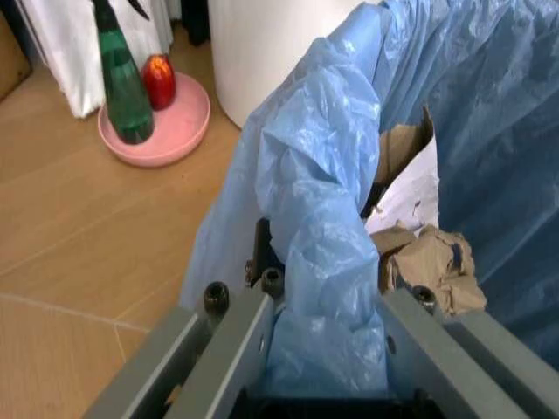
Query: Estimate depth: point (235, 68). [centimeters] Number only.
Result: 52.3
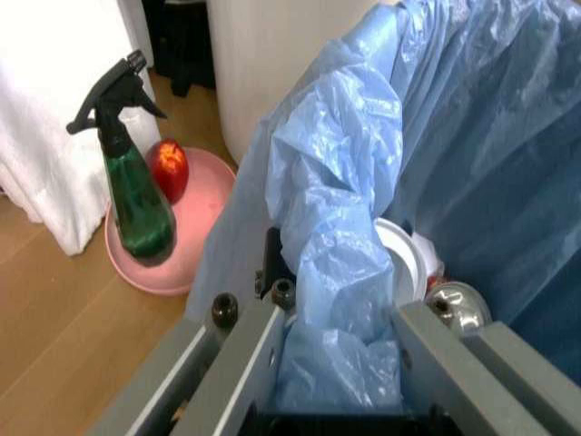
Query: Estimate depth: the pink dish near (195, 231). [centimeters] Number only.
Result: 47.4
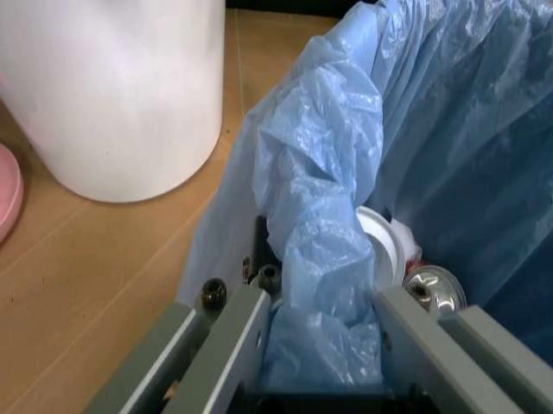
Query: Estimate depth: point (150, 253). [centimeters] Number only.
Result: 45.5
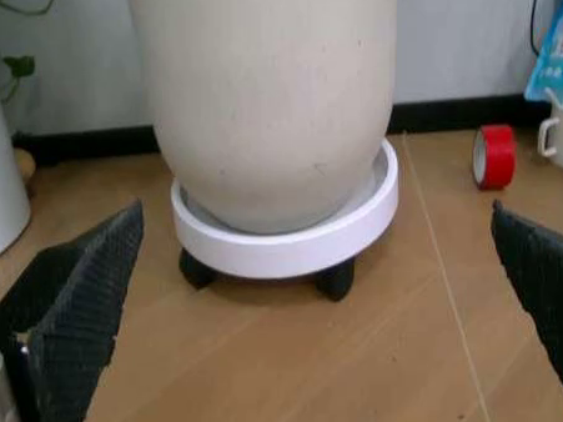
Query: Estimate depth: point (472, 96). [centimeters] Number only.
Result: 99.8
